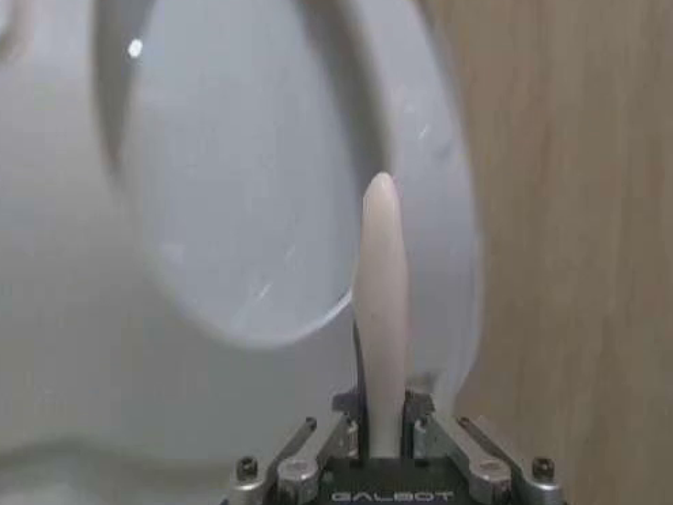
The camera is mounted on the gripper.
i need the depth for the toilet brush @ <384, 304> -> 16.8 cm
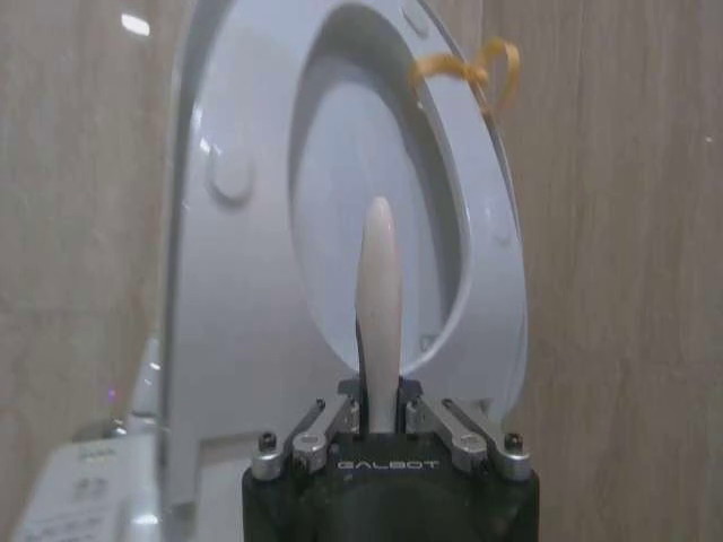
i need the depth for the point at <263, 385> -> 30.0 cm
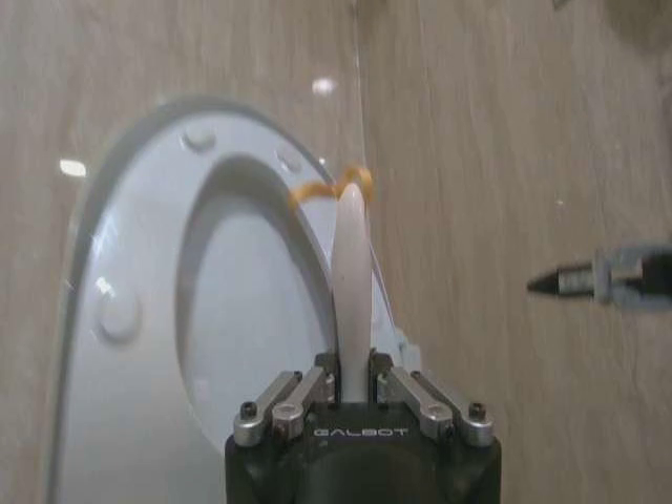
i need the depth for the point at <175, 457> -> 31.2 cm
